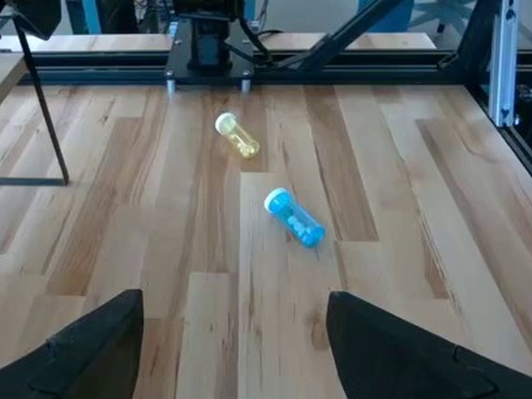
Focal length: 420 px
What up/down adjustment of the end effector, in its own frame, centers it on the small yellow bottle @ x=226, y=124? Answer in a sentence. Move 1.0 cm up.
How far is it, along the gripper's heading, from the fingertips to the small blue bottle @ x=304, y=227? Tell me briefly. Estimated 28.2 cm.
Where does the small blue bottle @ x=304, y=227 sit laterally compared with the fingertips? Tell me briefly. Just about 8.3 cm right.
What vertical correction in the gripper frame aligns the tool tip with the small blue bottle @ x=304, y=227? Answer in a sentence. It's 7.1 cm down.
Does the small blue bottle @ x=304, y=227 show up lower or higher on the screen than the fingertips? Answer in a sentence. The small blue bottle @ x=304, y=227 is higher in the photo.
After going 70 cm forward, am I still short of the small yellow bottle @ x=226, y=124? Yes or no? No.
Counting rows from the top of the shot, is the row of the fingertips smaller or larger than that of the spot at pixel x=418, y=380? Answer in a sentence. The row number is smaller for the fingertips.
